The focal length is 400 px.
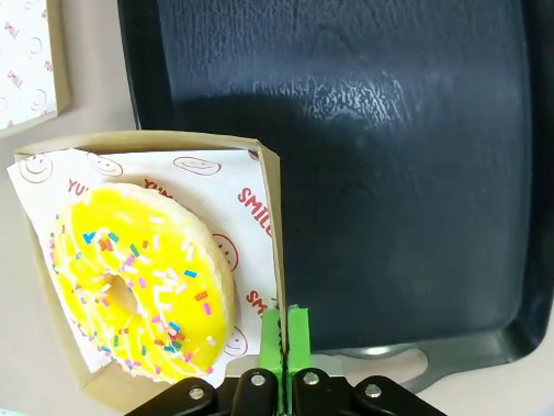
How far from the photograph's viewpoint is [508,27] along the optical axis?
0.724 feet

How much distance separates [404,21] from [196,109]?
5.90 inches

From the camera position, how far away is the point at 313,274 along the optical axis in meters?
0.290

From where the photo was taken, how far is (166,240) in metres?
0.141

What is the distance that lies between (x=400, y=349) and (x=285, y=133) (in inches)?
7.72

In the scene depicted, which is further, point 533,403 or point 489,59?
point 533,403

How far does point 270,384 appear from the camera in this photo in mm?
97

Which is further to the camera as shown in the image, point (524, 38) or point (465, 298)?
point (465, 298)

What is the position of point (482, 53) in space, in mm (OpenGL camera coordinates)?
(137, 105, -229)

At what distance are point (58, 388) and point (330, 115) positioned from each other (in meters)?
0.409

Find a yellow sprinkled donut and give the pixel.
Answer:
(139, 283)

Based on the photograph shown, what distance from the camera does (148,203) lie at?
141 mm

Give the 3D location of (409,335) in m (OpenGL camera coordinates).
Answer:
(0.108, -0.102, -0.299)

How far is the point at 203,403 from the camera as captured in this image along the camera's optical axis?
0.091 meters

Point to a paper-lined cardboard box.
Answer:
(268, 188)

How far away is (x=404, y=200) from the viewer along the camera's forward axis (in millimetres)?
266

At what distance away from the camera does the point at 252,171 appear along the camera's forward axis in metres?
0.140

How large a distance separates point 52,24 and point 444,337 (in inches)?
15.65
